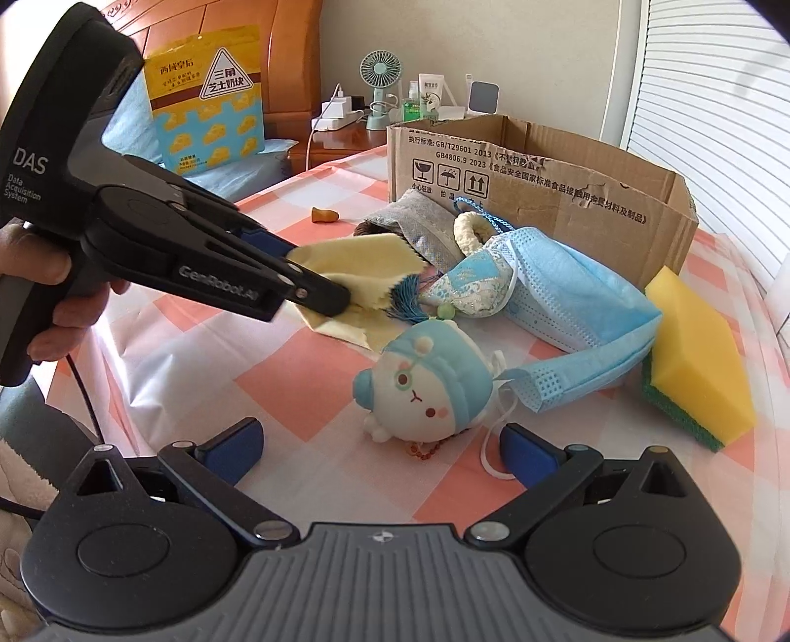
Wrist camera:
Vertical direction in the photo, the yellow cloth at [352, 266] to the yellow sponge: down.
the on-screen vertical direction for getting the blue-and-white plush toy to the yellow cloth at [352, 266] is up
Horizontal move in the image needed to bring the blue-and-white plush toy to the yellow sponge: right.
